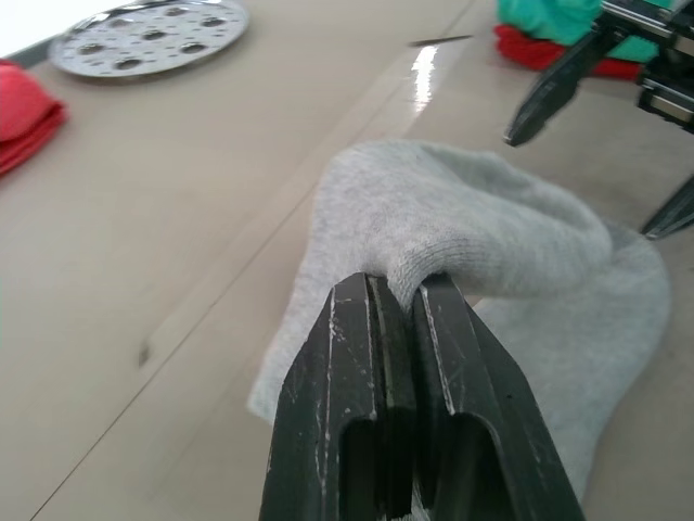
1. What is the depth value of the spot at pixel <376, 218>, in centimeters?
Its depth is about 9.7 cm.
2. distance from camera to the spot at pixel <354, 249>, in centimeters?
It's 10.2 cm away.
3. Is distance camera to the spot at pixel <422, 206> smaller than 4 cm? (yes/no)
no
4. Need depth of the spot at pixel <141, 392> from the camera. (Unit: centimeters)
Estimated at 20.4 cm.
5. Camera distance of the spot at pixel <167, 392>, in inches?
8.0 in, roughly.
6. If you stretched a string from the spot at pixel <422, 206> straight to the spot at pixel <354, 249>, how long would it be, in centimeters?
Around 1.9 cm.
